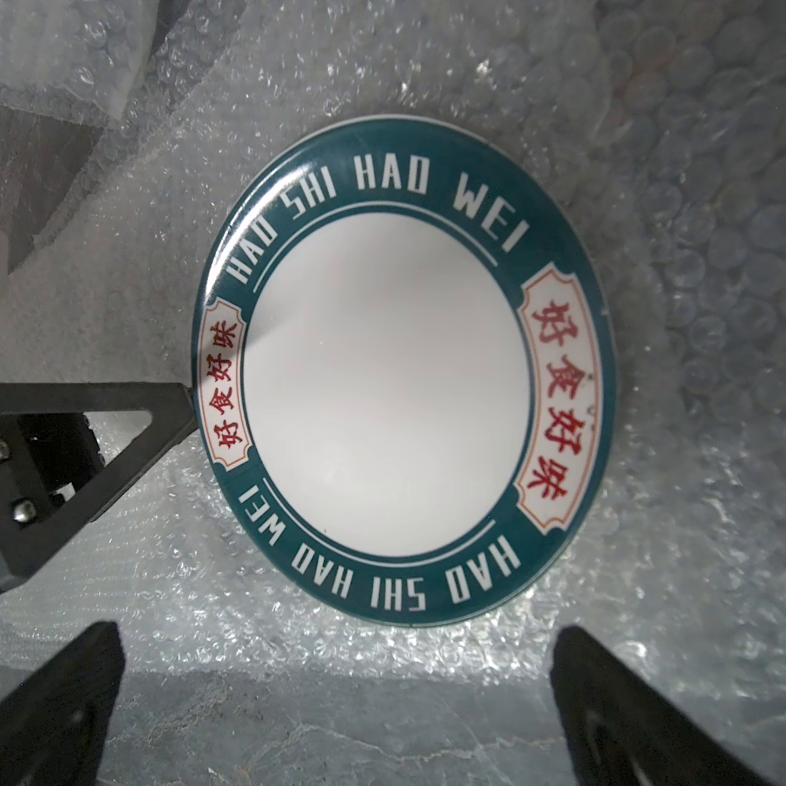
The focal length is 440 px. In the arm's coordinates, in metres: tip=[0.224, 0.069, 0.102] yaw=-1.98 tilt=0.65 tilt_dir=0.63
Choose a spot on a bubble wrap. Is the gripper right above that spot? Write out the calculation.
Bubble wrap: at (778, 558)
Where the gripper would land: (473, 509)
Error right in the image ≈ 0.084 m
Error up in the image ≈ 0.005 m, after correcting for the viewing angle (in raw pixels, the point is below the landing spot)
Image right, in the arm's axes = (cos(yaw), sin(yaw)) = (cos(-1.98), sin(-1.98)) = (-0.398, -0.917)
Image up, in the arm's axes = (-sin(yaw), cos(yaw)) = (0.917, -0.398)
Move = error right × image right + error up × image up = 0.084 × (-0.398, -0.917) + 0.005 × (0.917, -0.398) = (-0.029, -0.079) m
Goal = tip + move = (0.224, 0.069) + (-0.029, -0.079) = (0.195, -0.010) m
Length of the move = √((-0.029)² + (-0.079)²) = 0.084 m
Lined up (within 0.02 m)? 0.084 ≥ 0.02, so no
